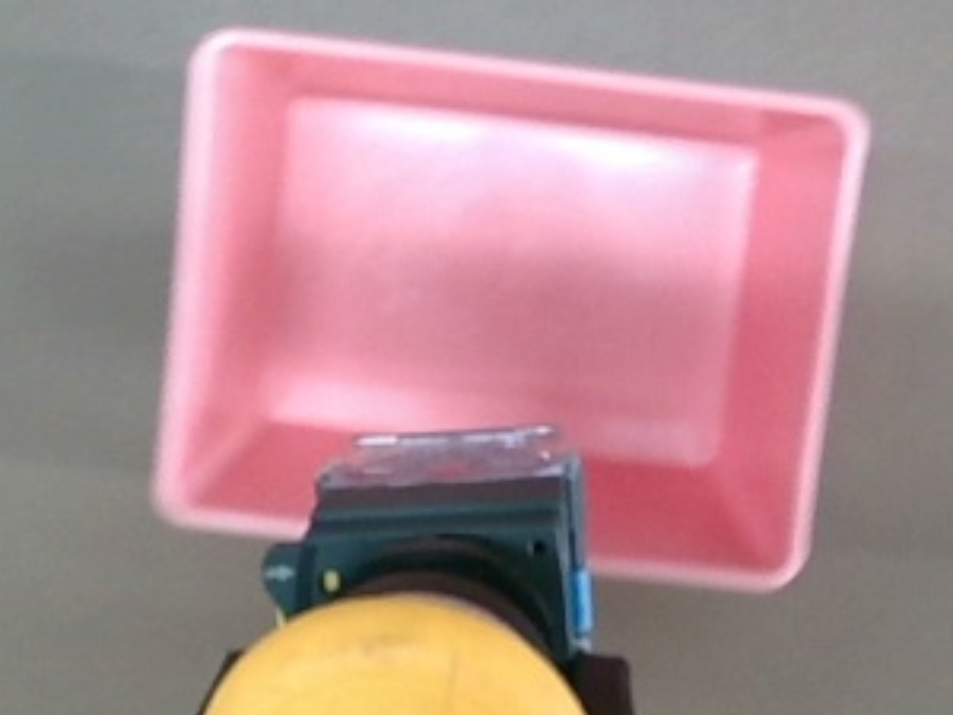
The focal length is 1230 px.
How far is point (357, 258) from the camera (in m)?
0.33
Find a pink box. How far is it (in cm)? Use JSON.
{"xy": [436, 239], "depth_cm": 33.3}
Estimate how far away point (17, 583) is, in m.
0.34
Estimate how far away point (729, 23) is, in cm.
32.9
